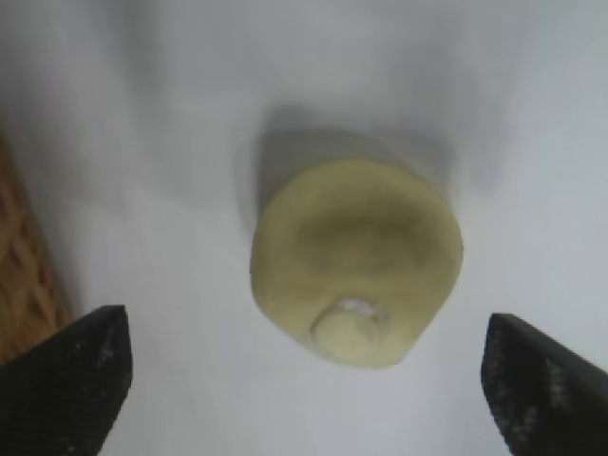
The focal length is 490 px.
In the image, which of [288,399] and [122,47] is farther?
[288,399]

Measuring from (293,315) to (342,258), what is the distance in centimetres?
2.0

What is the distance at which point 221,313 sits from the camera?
188mm

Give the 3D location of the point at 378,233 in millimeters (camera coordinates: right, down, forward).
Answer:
(18, 2, 129)

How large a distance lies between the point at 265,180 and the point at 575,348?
0.413 feet

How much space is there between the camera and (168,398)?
0.215 metres

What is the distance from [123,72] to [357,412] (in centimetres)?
16.0

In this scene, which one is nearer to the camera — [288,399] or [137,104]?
[137,104]

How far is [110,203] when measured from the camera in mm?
172

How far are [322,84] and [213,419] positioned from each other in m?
0.158

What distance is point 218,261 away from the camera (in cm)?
17.7

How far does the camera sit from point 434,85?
139 millimetres

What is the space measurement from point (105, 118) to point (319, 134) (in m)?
0.071

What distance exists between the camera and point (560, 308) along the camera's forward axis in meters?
0.167

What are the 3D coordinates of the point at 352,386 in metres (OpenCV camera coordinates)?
(0.017, 0.067, 0.198)

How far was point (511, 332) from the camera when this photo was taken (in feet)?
0.347

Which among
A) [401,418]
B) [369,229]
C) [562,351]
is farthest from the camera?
[401,418]

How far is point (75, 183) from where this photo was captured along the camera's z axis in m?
0.170

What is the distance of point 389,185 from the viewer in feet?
0.456

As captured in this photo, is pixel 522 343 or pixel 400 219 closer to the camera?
pixel 522 343

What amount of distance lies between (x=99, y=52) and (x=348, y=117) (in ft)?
0.264

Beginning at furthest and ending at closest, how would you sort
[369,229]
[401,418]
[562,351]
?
[401,418] → [369,229] → [562,351]

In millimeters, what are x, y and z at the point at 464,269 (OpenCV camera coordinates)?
(52, 15, 165)
